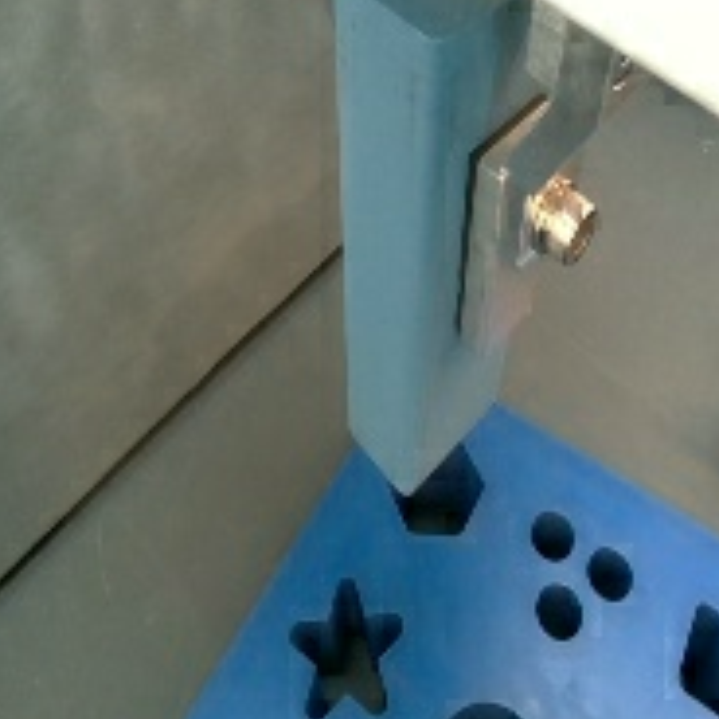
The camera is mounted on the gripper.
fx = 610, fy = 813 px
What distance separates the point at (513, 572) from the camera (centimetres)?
25.4
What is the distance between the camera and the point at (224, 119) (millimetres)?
394
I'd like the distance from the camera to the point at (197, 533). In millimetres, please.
335
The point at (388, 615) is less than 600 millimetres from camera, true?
Yep.
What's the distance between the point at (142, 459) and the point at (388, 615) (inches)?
7.2
